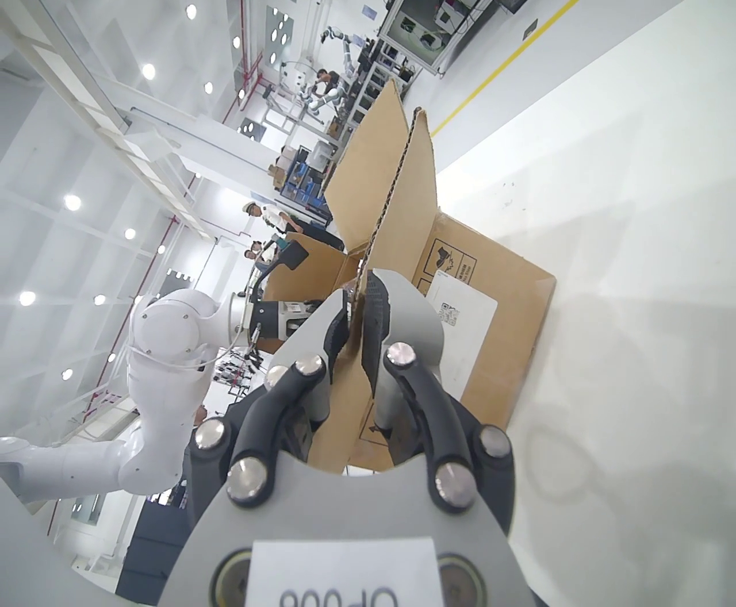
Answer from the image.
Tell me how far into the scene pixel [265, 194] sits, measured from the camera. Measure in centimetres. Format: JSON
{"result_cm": 479.4}
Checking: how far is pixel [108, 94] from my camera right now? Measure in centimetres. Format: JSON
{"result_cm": 339.9}
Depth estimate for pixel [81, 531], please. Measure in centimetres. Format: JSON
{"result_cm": 427.0}
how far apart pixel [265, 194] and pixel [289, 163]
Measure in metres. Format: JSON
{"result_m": 0.686}
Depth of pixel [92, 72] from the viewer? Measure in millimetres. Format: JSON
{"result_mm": 3112}
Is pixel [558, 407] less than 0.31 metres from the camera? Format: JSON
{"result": true}
